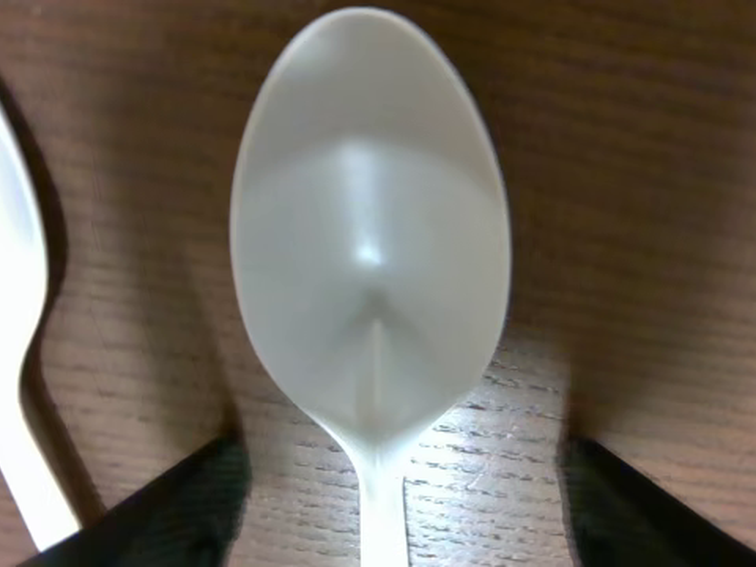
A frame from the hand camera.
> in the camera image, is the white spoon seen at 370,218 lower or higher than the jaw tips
Higher.
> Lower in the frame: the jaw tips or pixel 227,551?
Pixel 227,551.
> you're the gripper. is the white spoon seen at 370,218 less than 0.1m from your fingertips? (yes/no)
Yes.
